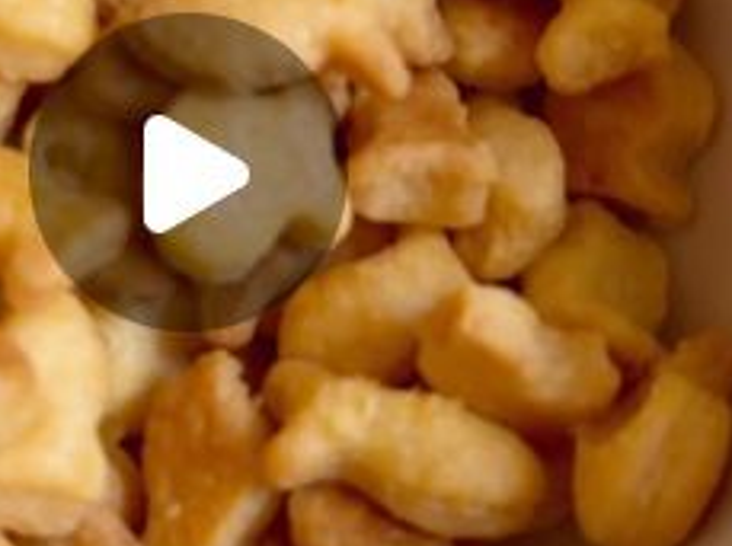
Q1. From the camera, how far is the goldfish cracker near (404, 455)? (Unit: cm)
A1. About 33.0 cm.

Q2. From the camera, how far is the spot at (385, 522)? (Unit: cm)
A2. About 33.7 cm.

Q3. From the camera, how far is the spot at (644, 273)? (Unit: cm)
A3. About 35.4 cm.

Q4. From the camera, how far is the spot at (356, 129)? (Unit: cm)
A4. About 34.3 cm.

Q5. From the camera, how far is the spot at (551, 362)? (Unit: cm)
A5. About 33.5 cm.

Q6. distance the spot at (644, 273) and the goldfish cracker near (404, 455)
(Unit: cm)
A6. About 3.9 cm.

